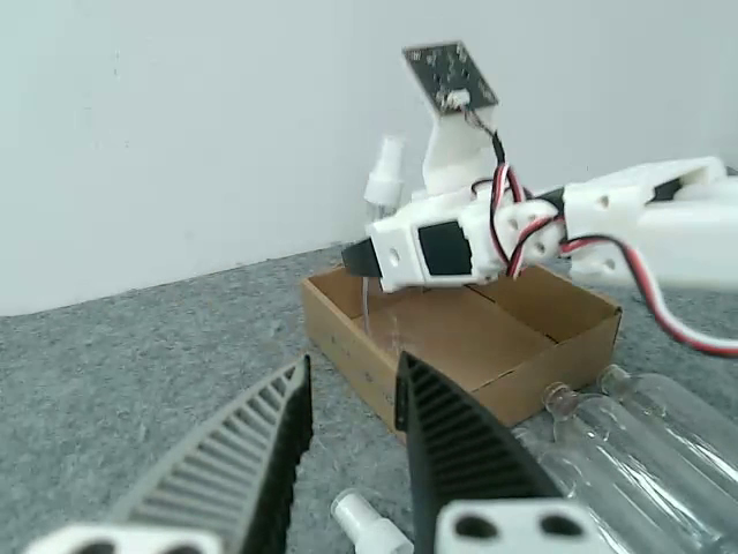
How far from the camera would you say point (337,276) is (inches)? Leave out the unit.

15.4

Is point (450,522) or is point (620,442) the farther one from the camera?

point (620,442)

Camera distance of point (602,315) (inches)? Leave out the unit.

13.2

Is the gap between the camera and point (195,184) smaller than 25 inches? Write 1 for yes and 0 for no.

1

